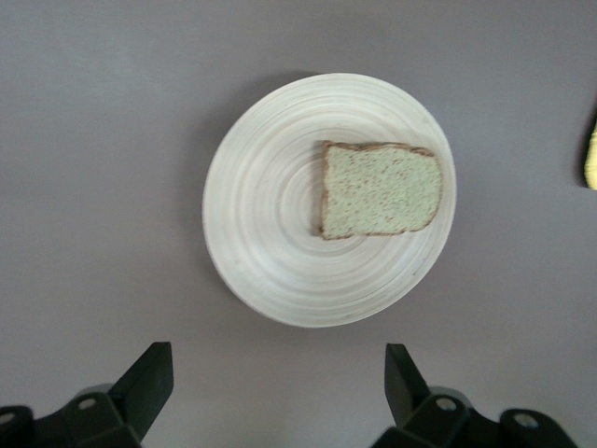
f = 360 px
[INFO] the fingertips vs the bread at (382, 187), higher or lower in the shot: lower
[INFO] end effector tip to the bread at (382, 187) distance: 30 cm
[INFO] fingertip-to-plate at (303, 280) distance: 30 cm
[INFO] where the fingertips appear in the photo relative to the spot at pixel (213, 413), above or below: above
